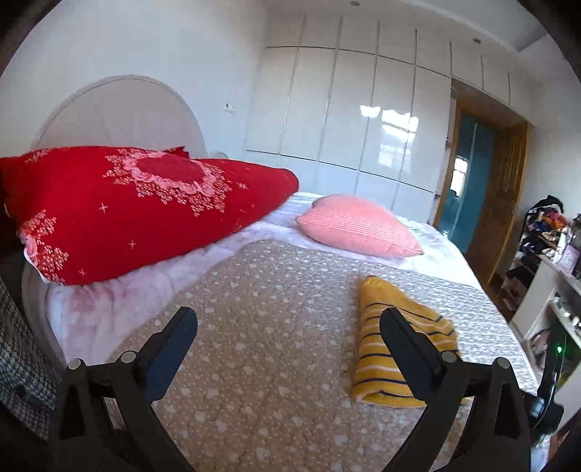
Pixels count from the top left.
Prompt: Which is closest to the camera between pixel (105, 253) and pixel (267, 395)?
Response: Pretty sure it's pixel (267, 395).

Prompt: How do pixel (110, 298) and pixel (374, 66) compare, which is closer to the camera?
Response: Pixel (110, 298).

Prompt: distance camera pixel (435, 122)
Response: Roughly 171.5 cm from the viewpoint.

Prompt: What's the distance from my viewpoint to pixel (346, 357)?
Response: The depth is 32.2 cm.

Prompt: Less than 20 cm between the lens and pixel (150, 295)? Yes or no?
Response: No.

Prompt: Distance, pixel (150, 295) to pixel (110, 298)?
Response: My estimate is 8.8 cm.

